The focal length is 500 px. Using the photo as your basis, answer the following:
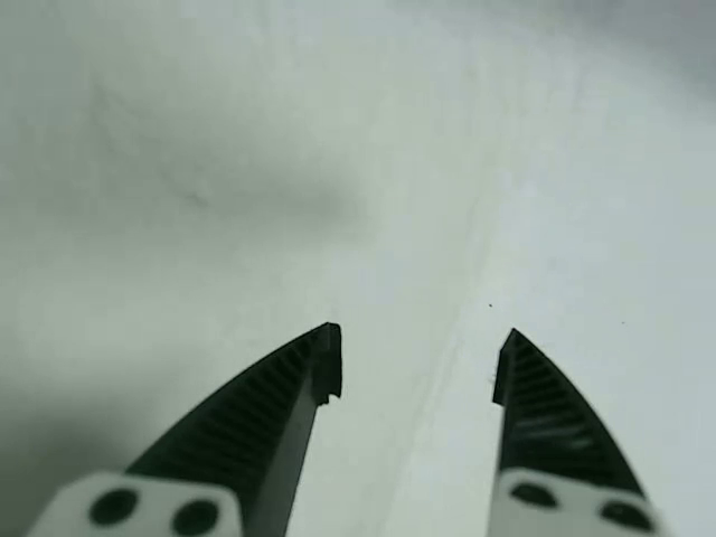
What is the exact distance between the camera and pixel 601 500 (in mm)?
76

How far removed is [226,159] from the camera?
0.543ft

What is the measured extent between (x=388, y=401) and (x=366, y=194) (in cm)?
7.6

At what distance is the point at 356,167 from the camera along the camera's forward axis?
0.566ft

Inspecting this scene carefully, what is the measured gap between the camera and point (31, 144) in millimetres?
156

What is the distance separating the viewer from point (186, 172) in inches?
6.45

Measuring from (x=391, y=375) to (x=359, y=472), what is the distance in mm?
38

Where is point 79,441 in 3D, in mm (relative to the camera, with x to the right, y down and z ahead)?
(-97, 58, 169)

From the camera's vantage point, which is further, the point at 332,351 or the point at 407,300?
the point at 407,300

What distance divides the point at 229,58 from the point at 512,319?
134mm

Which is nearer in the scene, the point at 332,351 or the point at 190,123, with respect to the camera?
the point at 332,351

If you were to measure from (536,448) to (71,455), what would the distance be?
0.156 m

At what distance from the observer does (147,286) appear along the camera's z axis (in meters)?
0.167

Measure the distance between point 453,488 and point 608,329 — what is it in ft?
0.282

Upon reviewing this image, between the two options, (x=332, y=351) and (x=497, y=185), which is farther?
(x=497, y=185)

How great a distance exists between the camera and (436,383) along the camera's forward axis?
0.617 feet

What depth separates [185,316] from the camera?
0.557 ft

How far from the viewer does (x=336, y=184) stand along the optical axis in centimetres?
17.2

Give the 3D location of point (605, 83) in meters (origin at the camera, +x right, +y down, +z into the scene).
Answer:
(0.085, -0.067, 0.183)

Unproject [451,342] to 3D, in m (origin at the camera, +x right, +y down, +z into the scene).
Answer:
(0.030, 0.027, 0.187)

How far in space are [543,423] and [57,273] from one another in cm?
15.1
